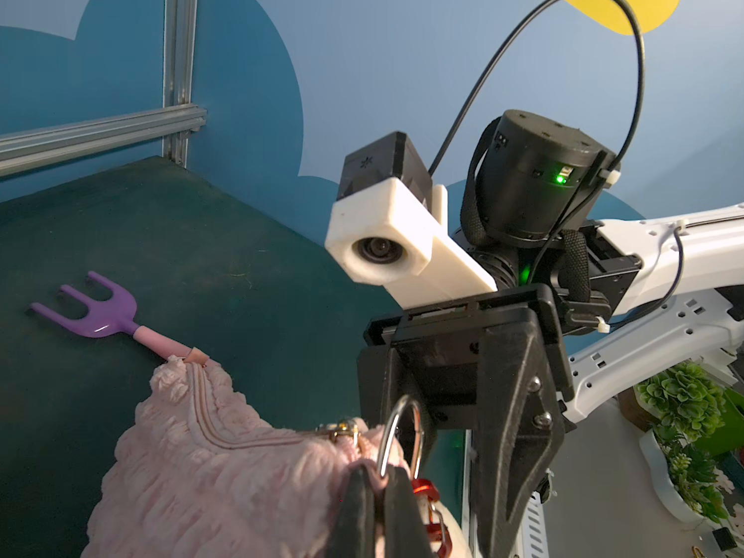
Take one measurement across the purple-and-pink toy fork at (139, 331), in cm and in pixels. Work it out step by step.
Real span ≈ 15.8 cm
Opposite edges: (60, 289), (184, 356)
Span in pixels = √((184 - 60)² + (356 - 289)²) = 141 px
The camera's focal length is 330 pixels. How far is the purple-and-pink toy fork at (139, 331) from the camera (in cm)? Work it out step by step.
Depth = focal length × real span / span in pixels = 330 × 15.8 / 141 = 37.0 cm
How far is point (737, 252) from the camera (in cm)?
27.1
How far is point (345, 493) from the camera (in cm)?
8.0
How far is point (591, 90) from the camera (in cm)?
49.5
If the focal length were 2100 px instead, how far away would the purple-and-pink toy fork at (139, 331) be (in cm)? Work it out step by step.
Depth = focal length × real span / span in pixels = 2100 × 15.8 / 141 = 235.3 cm
